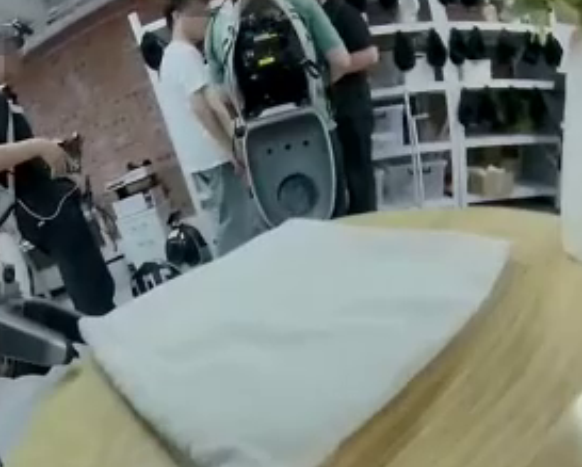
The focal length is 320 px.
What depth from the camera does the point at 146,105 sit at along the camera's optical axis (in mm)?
2898

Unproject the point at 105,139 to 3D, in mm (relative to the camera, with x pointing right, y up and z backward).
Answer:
(-1740, 1014, -2942)

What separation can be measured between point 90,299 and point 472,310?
150.2cm

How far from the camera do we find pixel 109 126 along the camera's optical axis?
9.587 feet

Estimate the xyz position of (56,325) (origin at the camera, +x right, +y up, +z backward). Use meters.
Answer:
(-0.253, -0.083, -0.282)

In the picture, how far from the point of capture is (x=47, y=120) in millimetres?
2821

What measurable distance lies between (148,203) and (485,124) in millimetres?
2784

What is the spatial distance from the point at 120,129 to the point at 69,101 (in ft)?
2.051

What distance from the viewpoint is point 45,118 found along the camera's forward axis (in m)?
2.814

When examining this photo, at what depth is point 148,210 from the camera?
2675 millimetres

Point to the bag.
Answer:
(280, 335)

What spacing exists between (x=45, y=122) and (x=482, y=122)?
3.880m

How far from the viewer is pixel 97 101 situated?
112.24 inches

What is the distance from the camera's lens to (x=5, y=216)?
41.23 inches

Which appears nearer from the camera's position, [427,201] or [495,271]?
[495,271]

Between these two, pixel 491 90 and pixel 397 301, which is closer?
pixel 397 301

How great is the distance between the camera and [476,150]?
9.155 ft

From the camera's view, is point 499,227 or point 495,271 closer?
point 495,271
